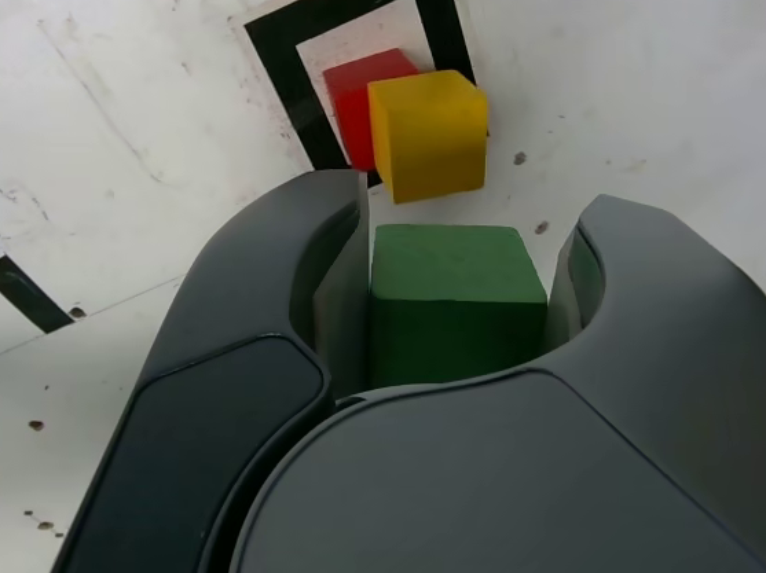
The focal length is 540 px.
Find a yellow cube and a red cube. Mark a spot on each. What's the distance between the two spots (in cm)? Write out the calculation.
Yellow cube: pixel (429, 118), depth ~ 20.6 cm
Red cube: pixel (347, 81), depth ~ 25.8 cm
Offset across the image ~ 4.4 cm
Depth offset = 25.8 - 20.6 = 5.2 cm
Distance = sqrt(offset across the image**2 + depth offset**2) = sqrt(4.4**2 + 5.2**2) = 6.8 cm
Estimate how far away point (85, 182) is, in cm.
27.7
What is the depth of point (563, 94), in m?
0.30
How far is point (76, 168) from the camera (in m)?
0.27
